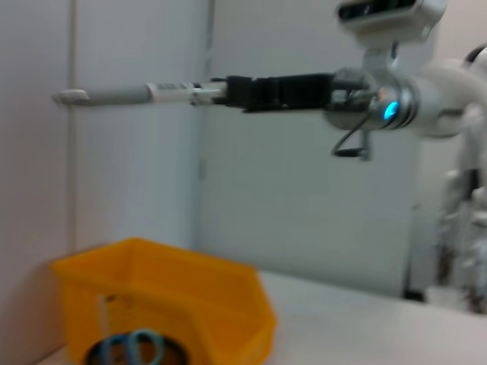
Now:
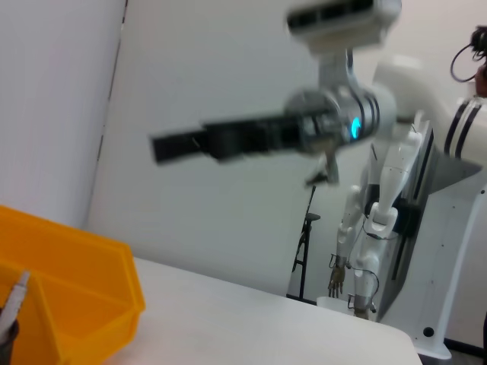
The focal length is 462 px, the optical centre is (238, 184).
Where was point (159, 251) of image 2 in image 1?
[269, 263]
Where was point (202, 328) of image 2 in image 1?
[326, 337]
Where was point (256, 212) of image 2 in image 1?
[361, 218]
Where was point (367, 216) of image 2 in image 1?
[468, 204]
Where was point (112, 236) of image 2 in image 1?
[225, 252]
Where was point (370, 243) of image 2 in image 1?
[476, 233]
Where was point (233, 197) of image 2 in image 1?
[336, 205]
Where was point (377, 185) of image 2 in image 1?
[477, 170]
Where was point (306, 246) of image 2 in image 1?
hidden
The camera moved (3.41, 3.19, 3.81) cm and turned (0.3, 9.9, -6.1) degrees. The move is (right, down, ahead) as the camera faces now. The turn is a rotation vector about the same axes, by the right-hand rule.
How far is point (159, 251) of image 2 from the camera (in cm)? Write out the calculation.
Match in image 1: (269, 263)
Lens distortion: small
Without the rotation = (269, 263) rotated by (-0.3, -9.9, 6.1) degrees = (180, 264)
Shift in x = 180 - 159 = 21 px
Pixels from centre = 180 - 238 = -58 px
Depth = (focal length × move right - pixels from centre × move ahead) / shift = (462 × 3.41 - (-58) × 3.81) / 21 = (1575.42 - (-220.98)) / 21 = 1796.4 / 21 = 85.5 cm
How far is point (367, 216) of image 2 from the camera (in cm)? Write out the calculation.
Match in image 1: (468, 204)
Lens distortion: small
Without the rotation = (468, 204) rotated by (-0.3, -9.9, 6.1) degrees = (372, 224)
Shift in y = 224 - 216 = 8 px, too small to triangulate
Depth ≈ 194.1 cm
